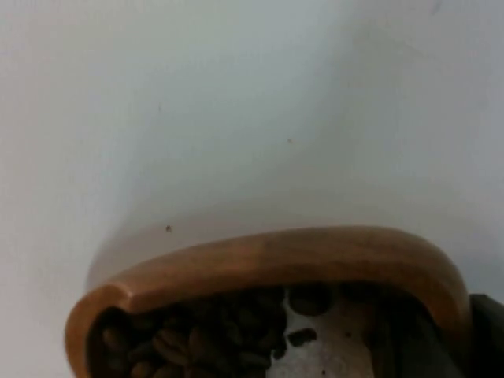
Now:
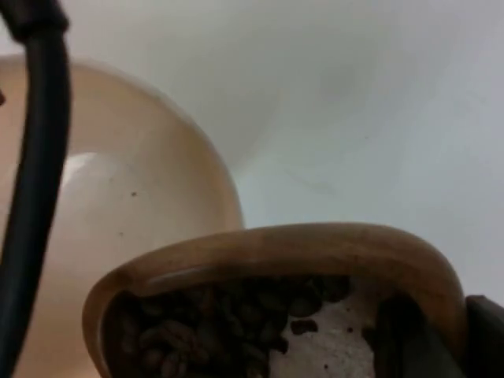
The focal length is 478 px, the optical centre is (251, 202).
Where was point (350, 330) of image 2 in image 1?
moved
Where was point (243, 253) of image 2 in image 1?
moved
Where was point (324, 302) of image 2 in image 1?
moved
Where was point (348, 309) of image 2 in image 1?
moved
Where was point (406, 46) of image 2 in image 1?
out of view
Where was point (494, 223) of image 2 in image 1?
out of view
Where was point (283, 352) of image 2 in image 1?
moved
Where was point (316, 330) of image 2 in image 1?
moved
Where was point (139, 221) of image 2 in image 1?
out of view
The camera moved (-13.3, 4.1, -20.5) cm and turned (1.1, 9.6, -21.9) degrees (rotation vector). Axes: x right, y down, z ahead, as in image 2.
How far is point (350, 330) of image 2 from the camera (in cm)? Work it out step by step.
Match in image 1: it moved, so can't triangulate
Depth: about 12.7 cm
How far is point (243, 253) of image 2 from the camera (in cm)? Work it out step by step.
Match in image 1: it moved, so can't triangulate
Depth: about 11.0 cm
